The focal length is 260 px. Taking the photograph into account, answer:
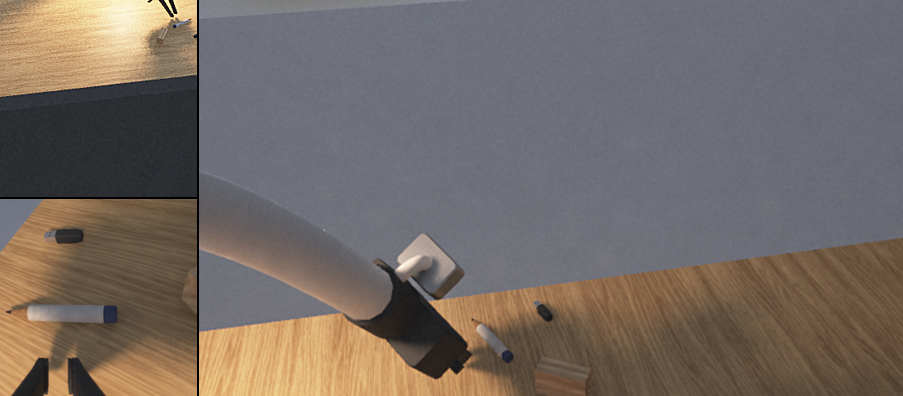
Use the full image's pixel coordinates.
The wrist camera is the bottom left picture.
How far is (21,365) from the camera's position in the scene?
0.18m

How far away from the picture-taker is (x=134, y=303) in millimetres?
198

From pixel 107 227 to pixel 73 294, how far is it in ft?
0.25

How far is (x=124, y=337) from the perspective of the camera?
0.19 metres

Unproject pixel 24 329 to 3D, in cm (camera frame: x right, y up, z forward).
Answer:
(-5.9, -2.6, 19.8)

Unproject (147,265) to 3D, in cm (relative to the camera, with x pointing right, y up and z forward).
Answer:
(3.8, 2.6, 21.4)

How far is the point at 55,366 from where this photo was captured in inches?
7.08

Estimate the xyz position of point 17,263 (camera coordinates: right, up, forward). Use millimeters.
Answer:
(-77, 33, 235)

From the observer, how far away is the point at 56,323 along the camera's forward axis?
7.77 inches

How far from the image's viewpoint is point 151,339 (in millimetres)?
183

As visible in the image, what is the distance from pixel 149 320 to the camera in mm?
190

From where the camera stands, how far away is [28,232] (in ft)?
0.84

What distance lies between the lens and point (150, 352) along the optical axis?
0.18 meters
